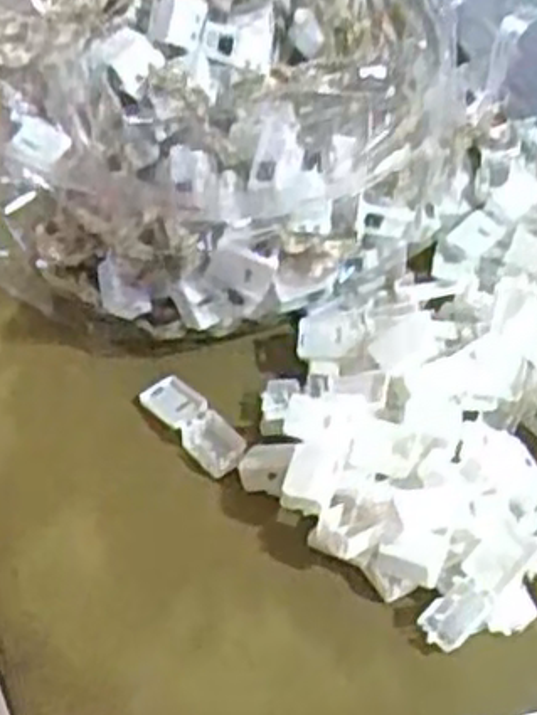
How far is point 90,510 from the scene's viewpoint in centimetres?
44.2

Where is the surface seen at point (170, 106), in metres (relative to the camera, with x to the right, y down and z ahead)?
(-0.038, -0.096, 0.451)

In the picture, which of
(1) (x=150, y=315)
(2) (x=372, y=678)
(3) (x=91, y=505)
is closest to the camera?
(2) (x=372, y=678)

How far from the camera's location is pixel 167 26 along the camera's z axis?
458mm

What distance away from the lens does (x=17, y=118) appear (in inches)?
18.16

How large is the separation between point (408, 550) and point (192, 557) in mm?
87

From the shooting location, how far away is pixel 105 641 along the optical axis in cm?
40.3

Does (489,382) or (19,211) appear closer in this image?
(489,382)

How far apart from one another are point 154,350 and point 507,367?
0.513 ft

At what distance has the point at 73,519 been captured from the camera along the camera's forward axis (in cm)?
43.7

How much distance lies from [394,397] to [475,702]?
0.451 feet

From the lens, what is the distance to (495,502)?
0.430 metres

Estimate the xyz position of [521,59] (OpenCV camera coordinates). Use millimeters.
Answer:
(130, -149, 595)

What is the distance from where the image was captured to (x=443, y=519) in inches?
16.39

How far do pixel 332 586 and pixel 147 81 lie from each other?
0.685 ft

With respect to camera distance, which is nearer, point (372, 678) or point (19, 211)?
point (372, 678)

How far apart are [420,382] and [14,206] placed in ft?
0.706

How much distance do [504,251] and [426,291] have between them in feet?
0.182

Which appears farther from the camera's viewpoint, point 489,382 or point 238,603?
point 489,382

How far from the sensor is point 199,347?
19.74 inches

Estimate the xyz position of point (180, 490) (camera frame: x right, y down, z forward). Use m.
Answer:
(-0.037, 0.056, 0.454)

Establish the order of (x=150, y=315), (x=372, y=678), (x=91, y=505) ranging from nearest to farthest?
(x=372, y=678) → (x=91, y=505) → (x=150, y=315)

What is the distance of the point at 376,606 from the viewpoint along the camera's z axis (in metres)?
0.420
